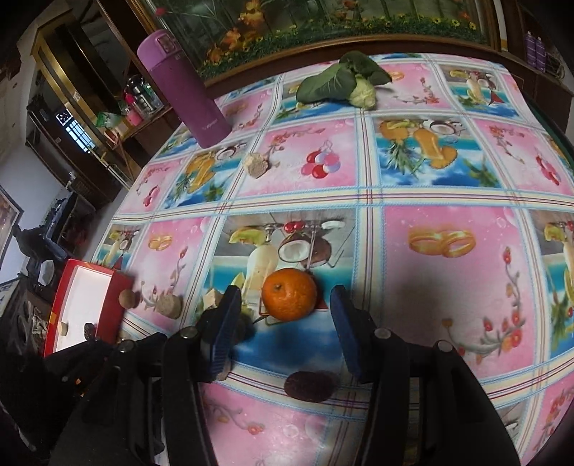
- If the orange at [290, 290] slides right in the image, does the sideways gap between it and the purple flask at [172, 75] get smaller?
- no
- If a pointer landed on the purple flask at [172, 75] when it was meant for the orange at [290, 290], which direction would correct it, right or left?
- right
- Would it be accurate to say the orange at [290, 290] is farther from the camera than the purple flask at [172, 75]?
- no
- Does the dark wrinkled fruit at [314, 387] fail to be nearer the lens than the purple flask at [172, 75]?
- no
- A caption banner slides in from one edge of the photo. From which edge, bottom or top, must it come to cover the dark wrinkled fruit at [314, 387] before the orange at [290, 290]?
- bottom
